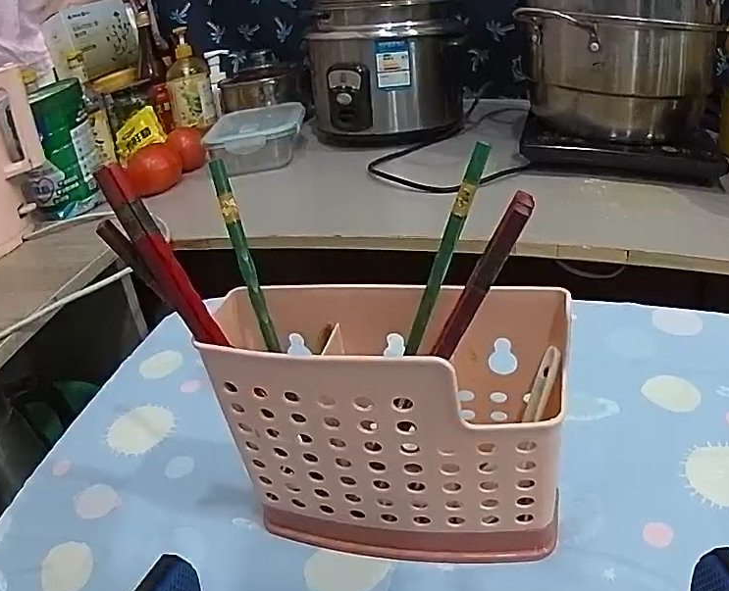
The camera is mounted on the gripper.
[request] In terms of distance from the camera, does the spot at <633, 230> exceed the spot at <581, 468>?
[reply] yes
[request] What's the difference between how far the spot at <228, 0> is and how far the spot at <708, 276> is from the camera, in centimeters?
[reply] 60.1
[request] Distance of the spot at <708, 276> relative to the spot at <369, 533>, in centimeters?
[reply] 47.4
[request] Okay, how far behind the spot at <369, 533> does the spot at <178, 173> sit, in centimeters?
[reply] 57.8
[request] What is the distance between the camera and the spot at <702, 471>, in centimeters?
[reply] 34.9
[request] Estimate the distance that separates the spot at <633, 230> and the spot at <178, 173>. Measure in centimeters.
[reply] 66.6
